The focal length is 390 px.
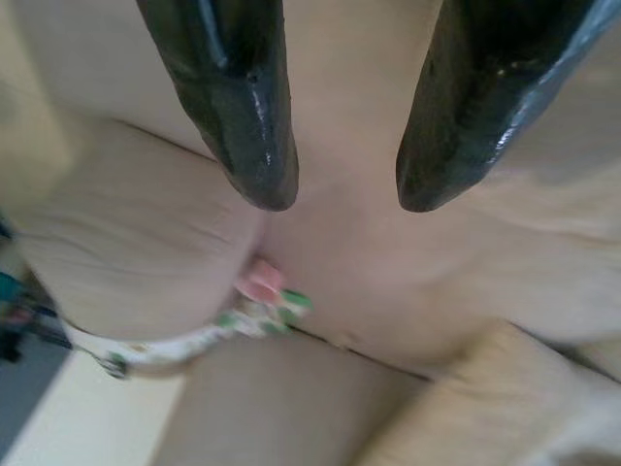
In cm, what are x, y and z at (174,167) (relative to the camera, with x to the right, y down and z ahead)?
(-15.2, -8.1, 43.6)

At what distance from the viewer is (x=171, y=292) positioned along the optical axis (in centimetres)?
43.3

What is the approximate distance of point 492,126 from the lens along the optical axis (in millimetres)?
61

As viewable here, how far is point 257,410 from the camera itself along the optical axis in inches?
32.43

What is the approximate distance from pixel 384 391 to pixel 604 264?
1.836 ft

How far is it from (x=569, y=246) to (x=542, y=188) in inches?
3.98

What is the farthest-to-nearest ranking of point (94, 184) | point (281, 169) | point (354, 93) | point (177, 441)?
1. point (177, 441)
2. point (94, 184)
3. point (354, 93)
4. point (281, 169)

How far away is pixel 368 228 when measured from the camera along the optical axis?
0.488 m

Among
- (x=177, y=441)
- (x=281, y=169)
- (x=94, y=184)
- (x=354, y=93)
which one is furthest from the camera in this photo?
(x=177, y=441)

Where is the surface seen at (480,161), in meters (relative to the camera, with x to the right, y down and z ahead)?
(0.030, -0.014, 0.068)

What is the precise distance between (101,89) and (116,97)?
0.060 feet

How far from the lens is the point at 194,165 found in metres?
0.447

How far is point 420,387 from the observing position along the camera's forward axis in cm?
87.9

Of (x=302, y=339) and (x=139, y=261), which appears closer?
(x=139, y=261)

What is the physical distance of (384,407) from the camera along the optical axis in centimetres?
85.7

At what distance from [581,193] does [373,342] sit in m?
0.535

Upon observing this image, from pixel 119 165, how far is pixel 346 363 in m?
0.636

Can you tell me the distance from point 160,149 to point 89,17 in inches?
5.34

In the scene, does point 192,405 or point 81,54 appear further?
point 192,405

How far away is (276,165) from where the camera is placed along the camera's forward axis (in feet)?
0.241

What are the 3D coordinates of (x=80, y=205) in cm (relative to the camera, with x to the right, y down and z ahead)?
(-22.8, -3.5, 38.7)

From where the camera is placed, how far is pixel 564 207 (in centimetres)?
36.8

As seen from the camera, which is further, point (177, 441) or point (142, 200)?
point (177, 441)
